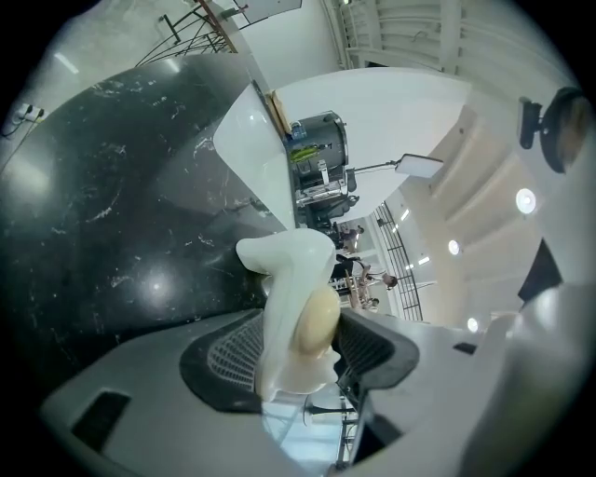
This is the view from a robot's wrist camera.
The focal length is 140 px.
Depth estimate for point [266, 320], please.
0.097 meters
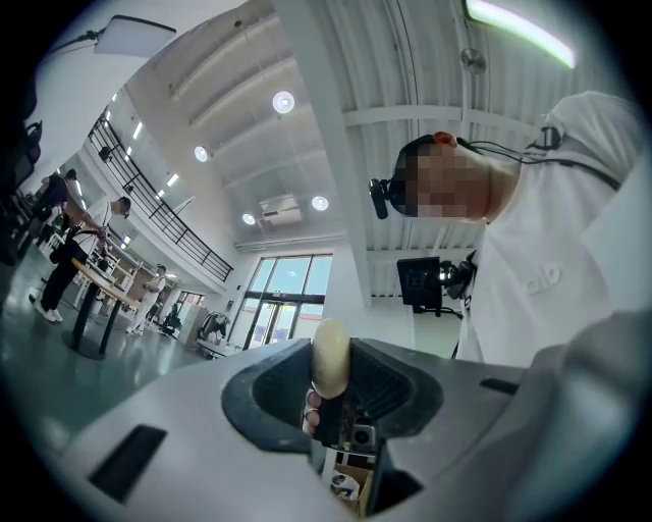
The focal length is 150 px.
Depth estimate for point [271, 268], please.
5.651 meters
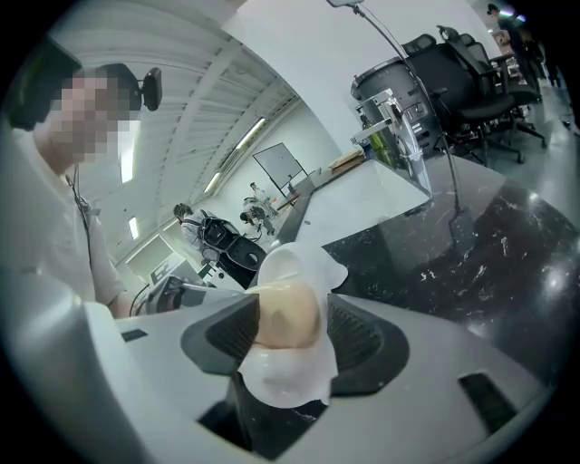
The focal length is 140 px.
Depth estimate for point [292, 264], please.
0.149 meters
